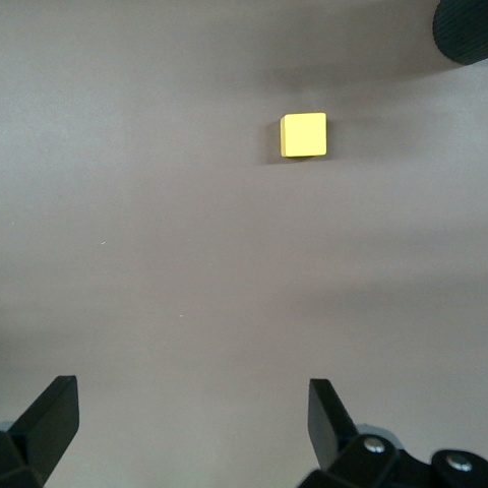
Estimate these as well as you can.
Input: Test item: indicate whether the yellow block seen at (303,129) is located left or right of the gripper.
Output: right
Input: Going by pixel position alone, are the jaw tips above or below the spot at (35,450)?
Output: above
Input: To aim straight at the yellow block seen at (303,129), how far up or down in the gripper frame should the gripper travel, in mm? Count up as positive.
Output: +161
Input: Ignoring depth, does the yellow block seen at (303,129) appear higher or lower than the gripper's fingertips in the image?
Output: higher
